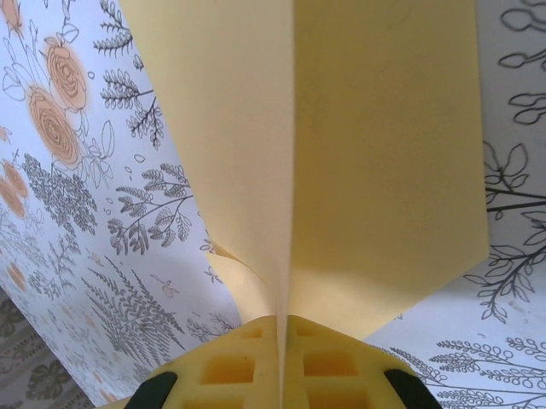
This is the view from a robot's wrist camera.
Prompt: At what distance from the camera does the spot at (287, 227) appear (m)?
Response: 0.103 metres

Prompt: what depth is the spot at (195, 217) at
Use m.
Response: 0.136 metres

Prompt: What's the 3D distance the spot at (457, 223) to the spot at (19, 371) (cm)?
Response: 75.8 centimetres

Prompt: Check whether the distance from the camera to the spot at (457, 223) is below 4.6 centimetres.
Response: no

